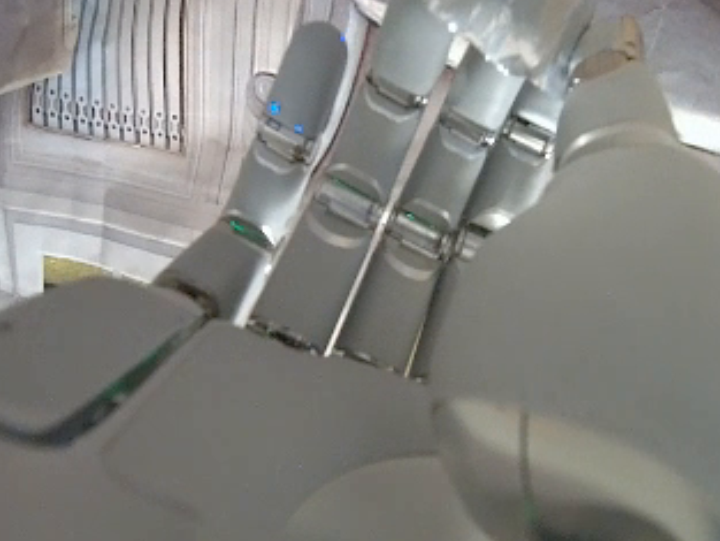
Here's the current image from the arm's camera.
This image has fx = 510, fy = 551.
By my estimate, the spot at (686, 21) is 39.3 cm from the camera.
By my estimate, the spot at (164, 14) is 46.0 cm from the camera.
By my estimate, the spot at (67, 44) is 48.8 cm from the camera.
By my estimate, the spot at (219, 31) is 46.1 cm from the camera.
